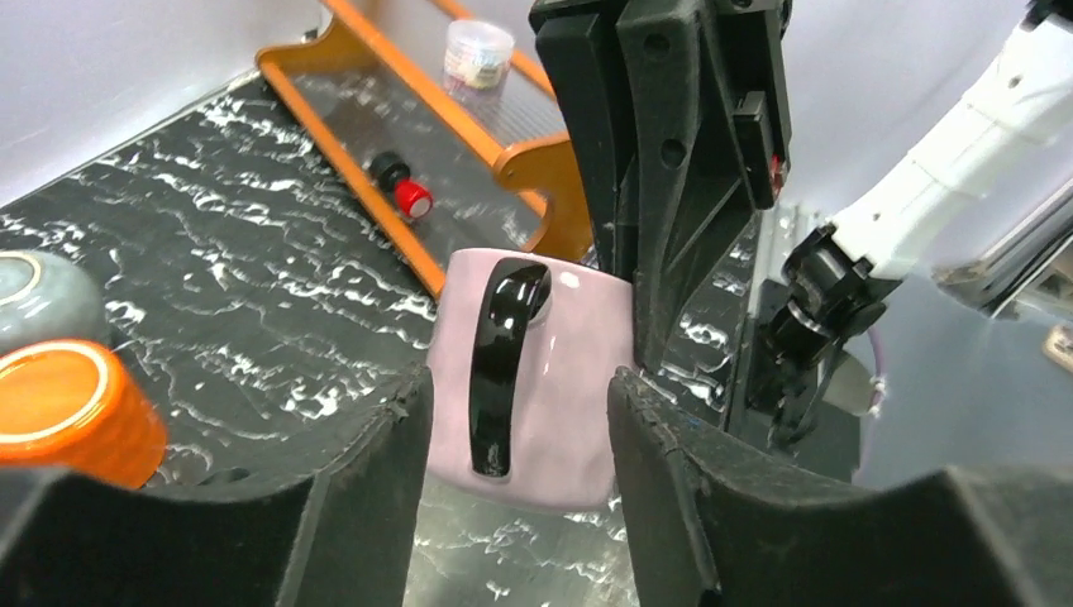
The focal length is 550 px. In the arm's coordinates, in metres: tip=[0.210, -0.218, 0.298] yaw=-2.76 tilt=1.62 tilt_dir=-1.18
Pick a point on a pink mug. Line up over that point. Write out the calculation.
Pink mug: at (538, 385)
Going straight down, the gripper lands at: (510, 399)
Error right in the image ≈ 0.011 m
Error up in the image ≈ 0.015 m
Image right, in the arm's axes = (cos(yaw), sin(yaw)) = (cos(-2.76), sin(-2.76)) = (-0.928, -0.372)
Image up, in the arm's axes = (-sin(yaw), cos(yaw)) = (0.372, -0.928)
Move = error right × image right + error up × image up = 0.011 × (-0.928, -0.372) + 0.015 × (0.372, -0.928) = (-0.005, -0.018) m
New position = tip + move = (0.210, -0.218) + (-0.005, -0.018) = (0.205, -0.236) m
Distance to move = √((-0.005)² + (-0.018)²) = 0.019 m
Lined up before moving (within 0.02 m)? 0.019 < 0.02, so yes
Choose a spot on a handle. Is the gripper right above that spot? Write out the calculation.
Handle: at (519, 278)
Going straight down, the gripper lands at: (510, 399)
Error right in the image ≈ 0.000 m
Error up in the image ≈ 0.031 m
Image right, in the arm's axes = (cos(yaw), sin(yaw)) = (cos(-2.76), sin(-2.76)) = (-0.928, -0.372)
Image up, in the arm's axes = (-sin(yaw), cos(yaw)) = (0.372, -0.928)
Move = error right × image right + error up × image up = 0.000 × (-0.928, -0.372) + 0.031 × (0.372, -0.928) = (0.012, -0.029) m
New position = tip + move = (0.210, -0.218) + (0.012, -0.029) = (0.222, -0.247) m
Distance to move = √(0.012² + (-0.029)²) = 0.031 m
Lined up (within 0.02 m)? 0.031 ≥ 0.02, so no
